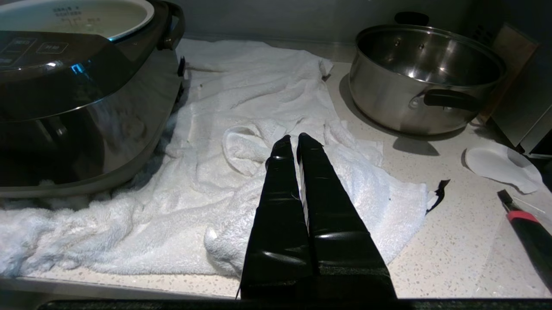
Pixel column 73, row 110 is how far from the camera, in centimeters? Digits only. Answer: 25.8
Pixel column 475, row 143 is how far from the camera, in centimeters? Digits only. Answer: 48.5
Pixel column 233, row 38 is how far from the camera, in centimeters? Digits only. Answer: 70.5
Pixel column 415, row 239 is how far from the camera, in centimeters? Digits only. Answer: 35.0
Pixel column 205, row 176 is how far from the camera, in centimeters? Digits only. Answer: 39.0
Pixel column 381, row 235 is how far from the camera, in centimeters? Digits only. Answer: 33.8
